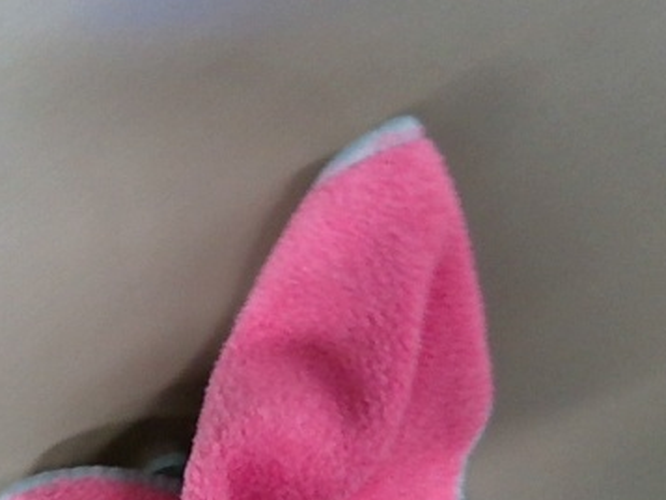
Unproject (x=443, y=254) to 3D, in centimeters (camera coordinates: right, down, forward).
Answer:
(2.5, 0.1, 16.9)

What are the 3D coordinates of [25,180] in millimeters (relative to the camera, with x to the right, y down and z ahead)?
(-70, -16, 160)

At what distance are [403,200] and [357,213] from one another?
0.011m

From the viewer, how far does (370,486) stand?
172mm

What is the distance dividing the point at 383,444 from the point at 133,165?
8.5 cm

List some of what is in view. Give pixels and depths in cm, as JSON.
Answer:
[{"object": "crimson-pink cloth", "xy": [347, 422], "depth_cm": 15.2}]

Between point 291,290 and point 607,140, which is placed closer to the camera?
point 291,290

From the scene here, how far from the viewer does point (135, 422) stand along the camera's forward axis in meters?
0.181

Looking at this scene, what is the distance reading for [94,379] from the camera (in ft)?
0.575

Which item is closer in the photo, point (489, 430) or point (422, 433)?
point (422, 433)

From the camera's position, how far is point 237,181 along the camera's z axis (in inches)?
6.80

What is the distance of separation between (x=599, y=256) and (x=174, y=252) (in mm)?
114

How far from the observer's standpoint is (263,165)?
6.82 inches

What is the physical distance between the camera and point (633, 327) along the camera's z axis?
0.211m

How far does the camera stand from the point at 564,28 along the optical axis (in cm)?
18.4

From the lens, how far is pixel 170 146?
16.7 cm

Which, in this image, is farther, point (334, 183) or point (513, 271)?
point (513, 271)

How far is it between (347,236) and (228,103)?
1.64 inches
